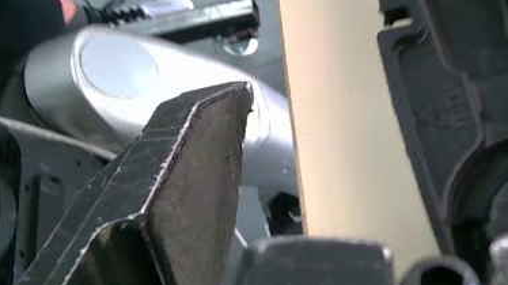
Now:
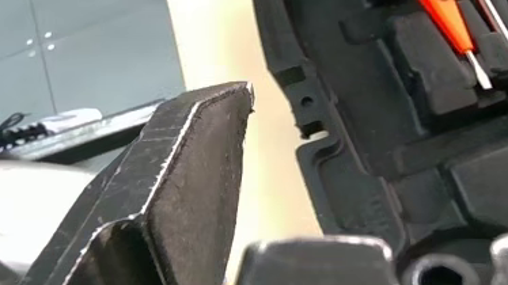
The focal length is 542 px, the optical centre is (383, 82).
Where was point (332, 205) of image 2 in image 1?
[409, 94]
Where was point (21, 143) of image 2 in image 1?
[121, 23]
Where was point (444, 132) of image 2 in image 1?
out of view
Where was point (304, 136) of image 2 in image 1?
[388, 22]
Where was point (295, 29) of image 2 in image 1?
out of view
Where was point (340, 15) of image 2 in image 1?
out of view
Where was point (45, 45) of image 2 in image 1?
out of view
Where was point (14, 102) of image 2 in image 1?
out of view
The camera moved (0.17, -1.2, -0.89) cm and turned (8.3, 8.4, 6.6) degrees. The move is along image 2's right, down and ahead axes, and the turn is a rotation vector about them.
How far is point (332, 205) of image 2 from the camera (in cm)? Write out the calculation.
Match in image 1: (409, 94)
Lens distortion: small
Without the rotation = (409, 94) rotated by (-8.3, -8.4, -6.6) degrees = (335, 175)
Parallax in y = 175 - 205 = -30 px
Pixels from centre = 175 - 82 = 93 px
Depth = (focal length * move down - pixels from centre * move ahead) / parallax = (542 * (-1.2) - 93 * (-0.89)) / (-30) = (-650.4 - (-82.77)) / (-30) = -567.63 / (-30) = 18.9 cm
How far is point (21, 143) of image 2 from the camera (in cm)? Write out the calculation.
Match in image 1: (121, 23)
Lens distortion: too large to triangulate
Depth: about 94.6 cm
